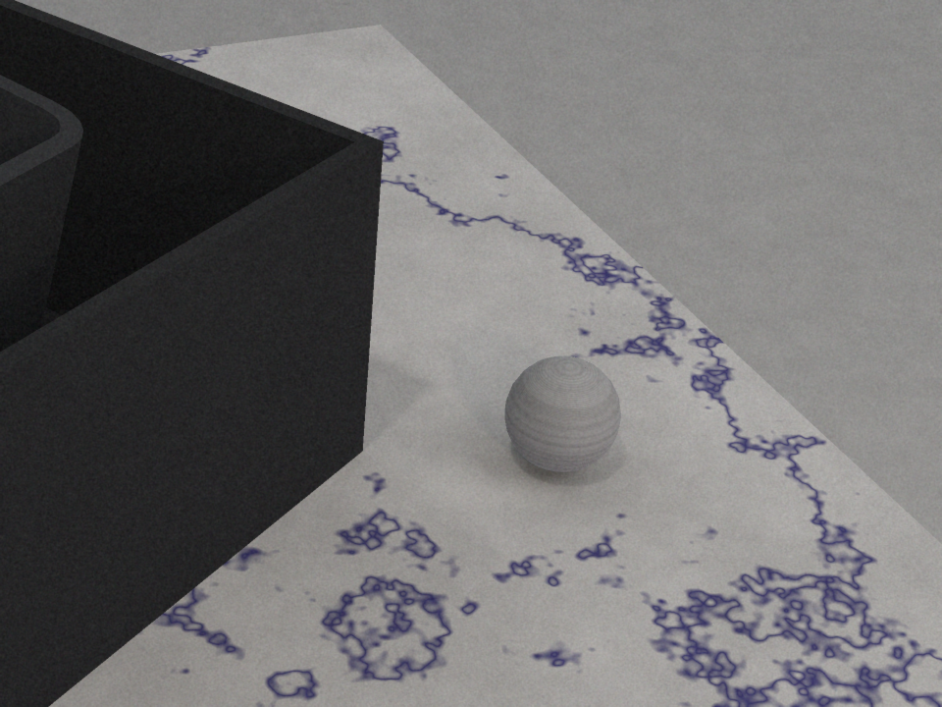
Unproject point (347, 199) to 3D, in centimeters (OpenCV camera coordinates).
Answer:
(-3.8, -4.7, 53.9)

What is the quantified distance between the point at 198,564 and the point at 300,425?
0.183 ft

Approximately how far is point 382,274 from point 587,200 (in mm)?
1742

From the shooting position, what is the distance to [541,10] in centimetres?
296.7

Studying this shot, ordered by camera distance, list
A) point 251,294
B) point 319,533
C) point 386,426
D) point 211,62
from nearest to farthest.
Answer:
1. point 251,294
2. point 319,533
3. point 386,426
4. point 211,62

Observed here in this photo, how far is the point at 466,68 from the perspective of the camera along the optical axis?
9.029ft

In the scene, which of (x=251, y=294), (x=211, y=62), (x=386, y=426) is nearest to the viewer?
(x=251, y=294)

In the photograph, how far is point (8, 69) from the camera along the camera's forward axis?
0.61 meters

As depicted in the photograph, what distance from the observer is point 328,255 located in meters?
0.54

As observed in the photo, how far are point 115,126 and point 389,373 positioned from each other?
13.5 centimetres

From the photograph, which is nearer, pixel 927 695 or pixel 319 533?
pixel 927 695

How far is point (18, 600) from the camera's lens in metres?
0.47

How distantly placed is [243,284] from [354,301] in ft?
0.22

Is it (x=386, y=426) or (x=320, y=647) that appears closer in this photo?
(x=320, y=647)

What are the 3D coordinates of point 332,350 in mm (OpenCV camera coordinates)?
(-44, -1, 566)

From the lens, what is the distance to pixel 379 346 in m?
0.67

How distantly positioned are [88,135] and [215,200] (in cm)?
5.6

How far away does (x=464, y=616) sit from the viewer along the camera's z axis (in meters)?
0.55

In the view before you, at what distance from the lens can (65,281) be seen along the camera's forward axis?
64.9cm

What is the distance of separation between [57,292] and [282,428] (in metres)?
0.14

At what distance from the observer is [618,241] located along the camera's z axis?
234.6cm

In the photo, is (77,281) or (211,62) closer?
(77,281)

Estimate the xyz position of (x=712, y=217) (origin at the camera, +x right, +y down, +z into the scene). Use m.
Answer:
(0.332, -0.186, 2.423)
